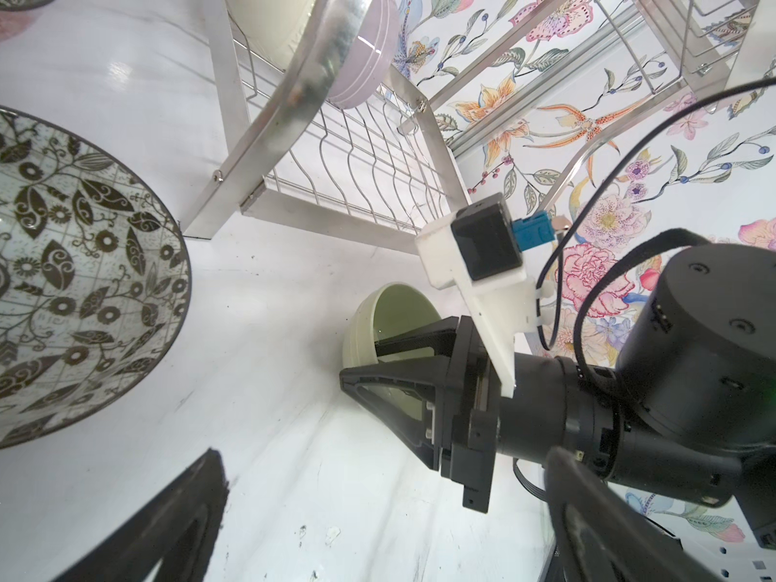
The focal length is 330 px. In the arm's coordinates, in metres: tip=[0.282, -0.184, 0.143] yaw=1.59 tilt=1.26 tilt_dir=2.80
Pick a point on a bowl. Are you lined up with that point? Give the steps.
Bowl: at (59, 265)
Going straight down, the gripper lands at: (187, 504)
Error right in the image: about -0.093 m
Error up in the image: about 0.085 m
Image right, in the arm's axes = (cos(yaw), sin(yaw)) = (cos(1.59), sin(1.59)) = (-0.019, 1.000)
Image up, in the arm's axes = (-sin(yaw), cos(yaw)) = (-1.000, -0.019)
Move = error right * image right + error up * image up = -0.093 * (-0.019, 1.000) + 0.085 * (-1.000, -0.019) = (-0.083, -0.095) m
Goal = tip + move = (0.282, -0.184) + (-0.083, -0.095) = (0.199, -0.279) m
Length of the move = sqrt((-0.083)^2 + (-0.095)^2) = 0.126 m
Lined up (within 0.02 m)? 0.126 >= 0.02, so no
